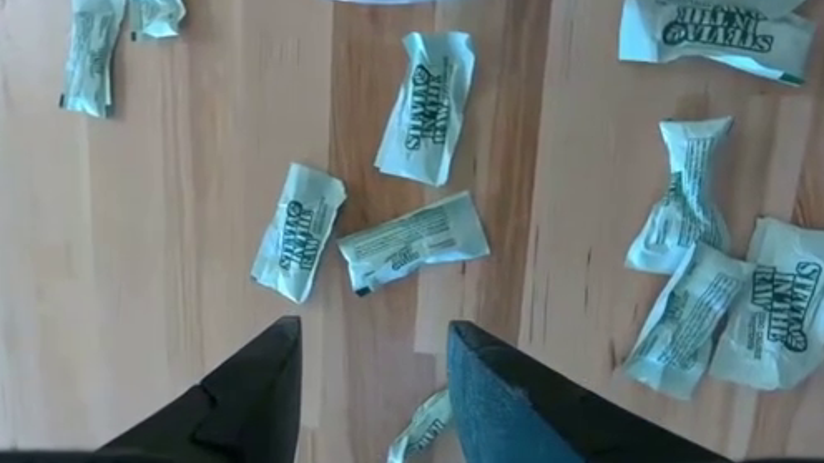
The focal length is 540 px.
<question>On a centred gripper, which side is a bumper pad against the packet at (688,17) least needed, left or right?</question>
<answer>Left.</answer>
<question>After turning this image 90 degrees to the left, is the packet at (688,17) in the bottom or top half?</question>
<answer>Top.</answer>
